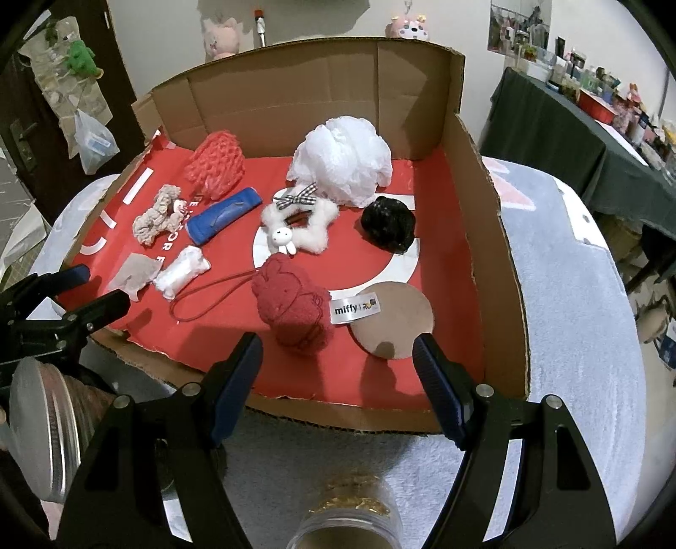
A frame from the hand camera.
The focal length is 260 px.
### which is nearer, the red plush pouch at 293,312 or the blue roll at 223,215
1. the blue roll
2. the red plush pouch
2. the red plush pouch

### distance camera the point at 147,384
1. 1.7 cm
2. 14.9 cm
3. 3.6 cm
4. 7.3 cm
2. 14.9 cm

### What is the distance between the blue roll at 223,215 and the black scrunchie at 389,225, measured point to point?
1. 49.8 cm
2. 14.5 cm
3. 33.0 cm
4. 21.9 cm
2. 14.5 cm

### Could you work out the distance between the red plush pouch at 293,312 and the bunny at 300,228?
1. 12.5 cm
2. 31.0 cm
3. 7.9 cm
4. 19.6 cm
3. 7.9 cm

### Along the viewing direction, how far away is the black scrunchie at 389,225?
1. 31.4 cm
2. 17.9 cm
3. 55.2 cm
2. 17.9 cm

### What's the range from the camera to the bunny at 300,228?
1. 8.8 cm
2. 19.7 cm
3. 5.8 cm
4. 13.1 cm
2. 19.7 cm

